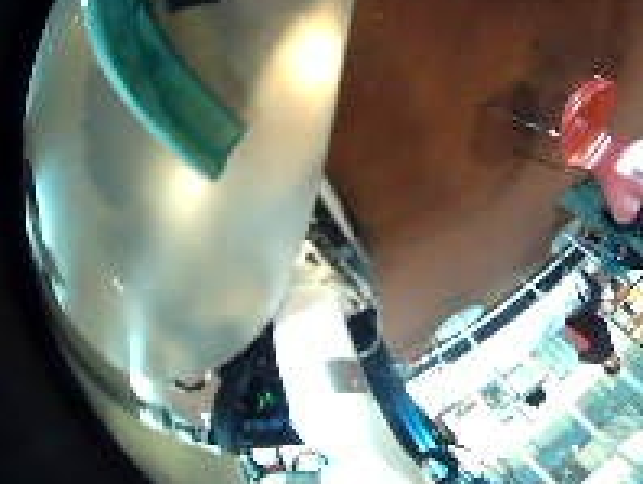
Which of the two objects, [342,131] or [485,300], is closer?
[342,131]

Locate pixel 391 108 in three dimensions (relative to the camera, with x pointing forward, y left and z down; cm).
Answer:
(85.9, -23.7, -51.9)

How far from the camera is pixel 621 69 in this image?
494mm

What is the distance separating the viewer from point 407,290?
1.801 meters

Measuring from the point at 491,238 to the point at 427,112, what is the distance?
1.263 meters

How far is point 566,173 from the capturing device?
122.4 centimetres

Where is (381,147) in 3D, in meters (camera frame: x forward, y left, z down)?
(0.980, -0.232, -0.392)

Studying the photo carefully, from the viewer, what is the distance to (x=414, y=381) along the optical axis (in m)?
3.039

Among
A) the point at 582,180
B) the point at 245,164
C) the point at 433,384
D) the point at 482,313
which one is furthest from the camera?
the point at 433,384

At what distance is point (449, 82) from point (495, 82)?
0.871 feet

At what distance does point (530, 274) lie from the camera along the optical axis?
7.740 ft

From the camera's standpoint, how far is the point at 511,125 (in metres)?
0.905

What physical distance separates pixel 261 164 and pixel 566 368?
16.645ft

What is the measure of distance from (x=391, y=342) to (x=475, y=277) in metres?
1.051

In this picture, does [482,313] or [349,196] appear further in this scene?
[482,313]

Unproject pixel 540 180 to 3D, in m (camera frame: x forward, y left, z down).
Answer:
(1.236, -1.544, -0.375)

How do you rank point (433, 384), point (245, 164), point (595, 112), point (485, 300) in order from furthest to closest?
point (433, 384), point (485, 300), point (595, 112), point (245, 164)

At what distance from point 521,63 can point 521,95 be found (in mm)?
188

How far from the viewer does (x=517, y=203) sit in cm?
136.4

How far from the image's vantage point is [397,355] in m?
2.734

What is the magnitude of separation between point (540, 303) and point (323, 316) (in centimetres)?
337.9

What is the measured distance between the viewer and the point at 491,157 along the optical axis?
41.60 inches
